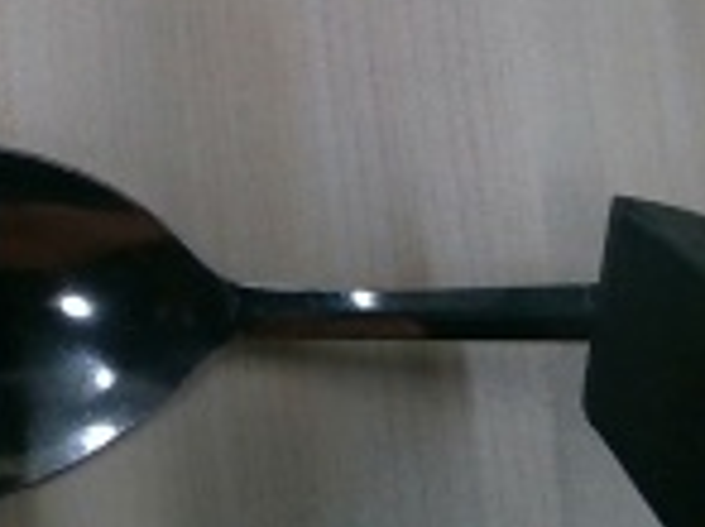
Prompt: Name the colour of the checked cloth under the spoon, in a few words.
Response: No checked cloth; it's a pale, wood-grain-like surface.

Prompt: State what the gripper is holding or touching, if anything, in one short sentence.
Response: A dark, angular part at the right edge, likely the gripper, appears to be touching the end of a shiny black spoon's handle.

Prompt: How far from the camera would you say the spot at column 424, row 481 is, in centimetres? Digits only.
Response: 12.2

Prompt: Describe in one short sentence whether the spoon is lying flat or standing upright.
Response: The spoon is lying flat, stretched sideways across the view.

